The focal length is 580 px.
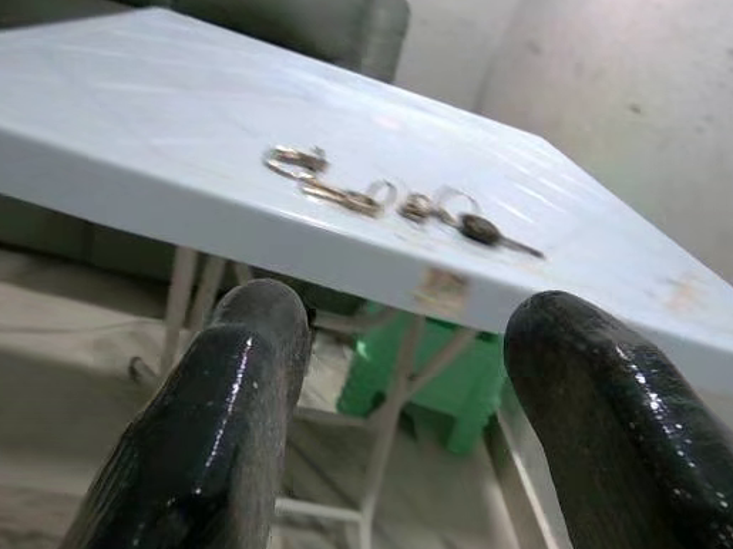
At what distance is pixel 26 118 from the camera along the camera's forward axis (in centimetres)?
35.2

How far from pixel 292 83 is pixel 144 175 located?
459 mm

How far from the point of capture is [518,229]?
1.703ft

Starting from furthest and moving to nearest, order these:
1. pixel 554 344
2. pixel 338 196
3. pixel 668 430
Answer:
pixel 338 196 > pixel 554 344 > pixel 668 430

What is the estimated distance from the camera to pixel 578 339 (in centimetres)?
8.1

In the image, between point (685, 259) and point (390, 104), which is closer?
point (685, 259)

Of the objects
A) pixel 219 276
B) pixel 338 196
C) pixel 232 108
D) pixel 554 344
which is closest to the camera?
pixel 554 344

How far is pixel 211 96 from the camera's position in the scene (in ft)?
1.847

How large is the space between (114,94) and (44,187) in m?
0.156

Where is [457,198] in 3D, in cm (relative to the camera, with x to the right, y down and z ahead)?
(8.5, -7.1, 54.0)

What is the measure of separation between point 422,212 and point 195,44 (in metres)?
0.485

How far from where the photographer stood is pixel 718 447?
0.200 feet

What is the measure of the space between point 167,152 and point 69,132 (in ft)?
0.196

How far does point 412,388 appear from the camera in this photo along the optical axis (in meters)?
0.907

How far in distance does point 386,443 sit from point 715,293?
20.38 inches

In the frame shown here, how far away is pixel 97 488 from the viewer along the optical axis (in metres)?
0.061

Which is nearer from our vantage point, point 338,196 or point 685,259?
point 338,196

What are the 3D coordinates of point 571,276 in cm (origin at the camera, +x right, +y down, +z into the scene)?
(16.3, 0.2, 46.0)

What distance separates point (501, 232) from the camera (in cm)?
49.7

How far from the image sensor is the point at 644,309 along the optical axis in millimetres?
455

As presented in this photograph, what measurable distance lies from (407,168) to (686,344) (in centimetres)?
28.9

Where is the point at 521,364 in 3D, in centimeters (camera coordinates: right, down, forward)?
(2.6, 1.5, 9.9)
